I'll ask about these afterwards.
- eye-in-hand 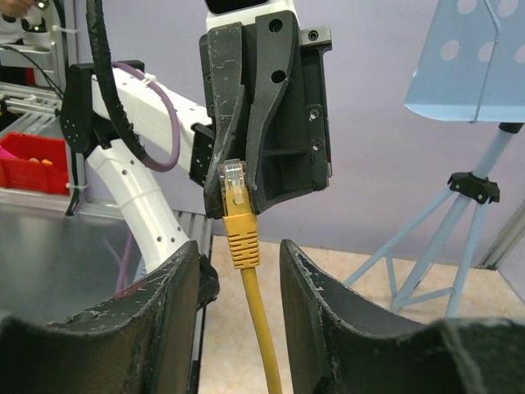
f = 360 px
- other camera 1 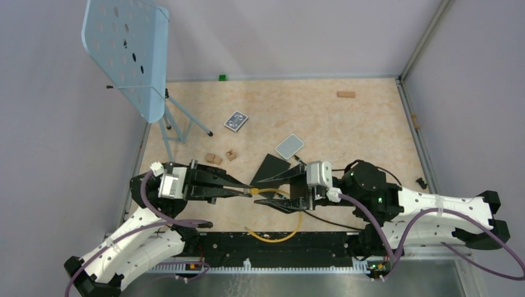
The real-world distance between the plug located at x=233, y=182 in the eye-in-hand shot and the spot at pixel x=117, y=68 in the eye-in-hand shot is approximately 0.363 m.
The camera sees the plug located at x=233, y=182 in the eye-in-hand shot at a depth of 0.146 m.
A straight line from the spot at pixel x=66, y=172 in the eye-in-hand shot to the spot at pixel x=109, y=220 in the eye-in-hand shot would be 0.145 m long.
